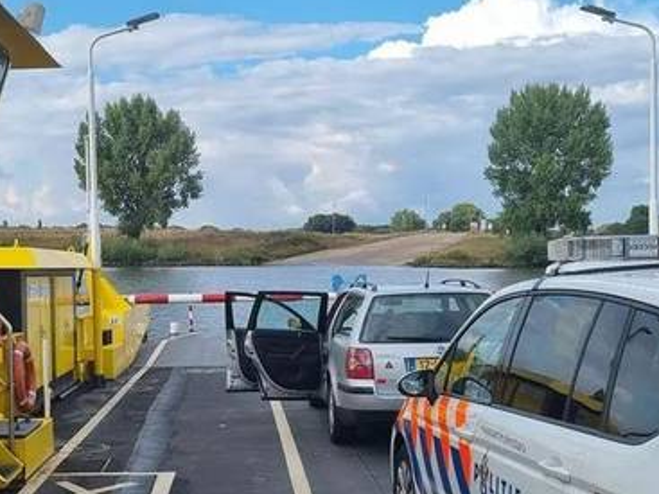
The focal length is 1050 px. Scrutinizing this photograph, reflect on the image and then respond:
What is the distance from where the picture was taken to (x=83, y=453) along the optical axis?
937cm

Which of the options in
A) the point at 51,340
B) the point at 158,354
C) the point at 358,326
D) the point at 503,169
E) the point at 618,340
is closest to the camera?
the point at 618,340

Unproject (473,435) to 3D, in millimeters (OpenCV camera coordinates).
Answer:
(601, 797, 4518)

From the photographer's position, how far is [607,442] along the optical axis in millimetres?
3302

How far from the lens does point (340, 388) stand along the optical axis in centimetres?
966

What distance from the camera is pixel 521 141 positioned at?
167 feet

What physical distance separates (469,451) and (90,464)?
515cm

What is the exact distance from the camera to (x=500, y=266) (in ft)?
116

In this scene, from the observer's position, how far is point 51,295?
12.7 m

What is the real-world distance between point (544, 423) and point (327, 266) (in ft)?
94.4

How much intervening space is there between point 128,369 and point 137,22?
25.9ft

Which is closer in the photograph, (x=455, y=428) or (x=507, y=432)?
(x=507, y=432)

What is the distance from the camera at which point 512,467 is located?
13.0ft

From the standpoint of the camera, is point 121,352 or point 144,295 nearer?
point 121,352

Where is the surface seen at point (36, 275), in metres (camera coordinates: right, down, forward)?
(-3.36, 0.33, 11.86)

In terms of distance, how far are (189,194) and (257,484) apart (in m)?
53.1

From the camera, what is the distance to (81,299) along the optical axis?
14752 millimetres

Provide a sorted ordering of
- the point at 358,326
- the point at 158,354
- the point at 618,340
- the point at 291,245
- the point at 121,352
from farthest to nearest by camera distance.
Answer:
the point at 291,245, the point at 158,354, the point at 121,352, the point at 358,326, the point at 618,340

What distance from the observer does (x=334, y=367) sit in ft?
33.2

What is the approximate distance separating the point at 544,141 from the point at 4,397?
4432cm

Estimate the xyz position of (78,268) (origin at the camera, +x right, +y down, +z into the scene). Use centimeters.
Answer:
(-339, 29, 1396)

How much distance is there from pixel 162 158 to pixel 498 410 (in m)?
55.9

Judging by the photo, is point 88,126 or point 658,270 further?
point 88,126
